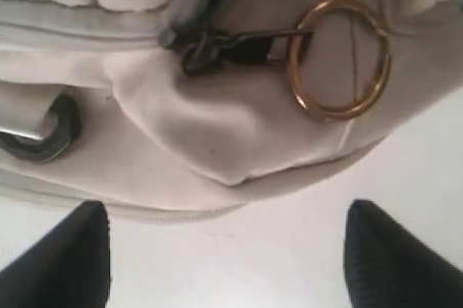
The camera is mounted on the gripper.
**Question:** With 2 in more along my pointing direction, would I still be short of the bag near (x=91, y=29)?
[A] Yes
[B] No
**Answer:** B

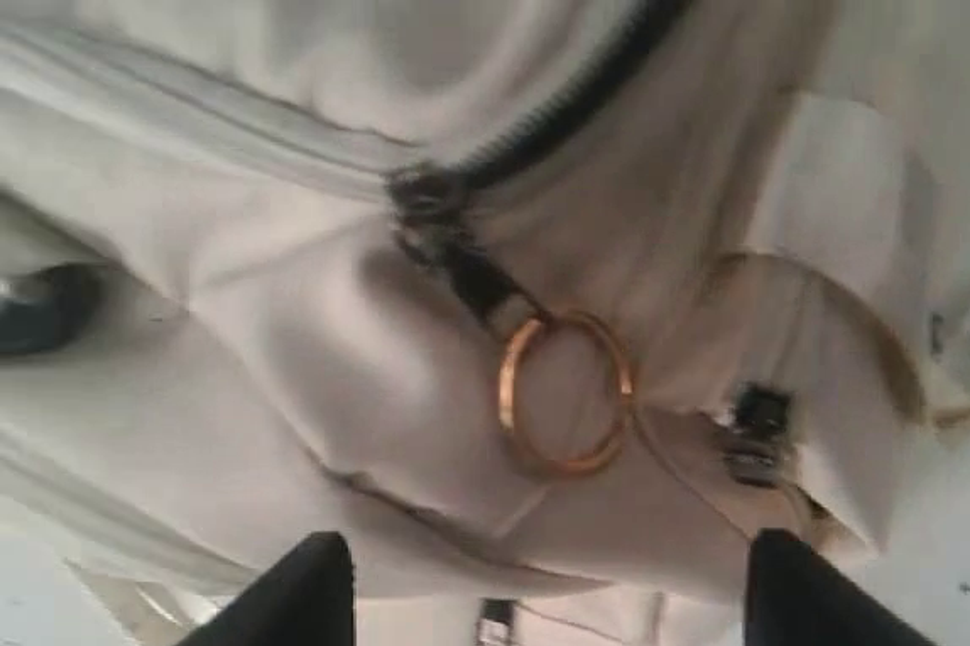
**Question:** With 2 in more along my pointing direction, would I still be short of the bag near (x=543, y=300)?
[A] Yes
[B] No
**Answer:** B

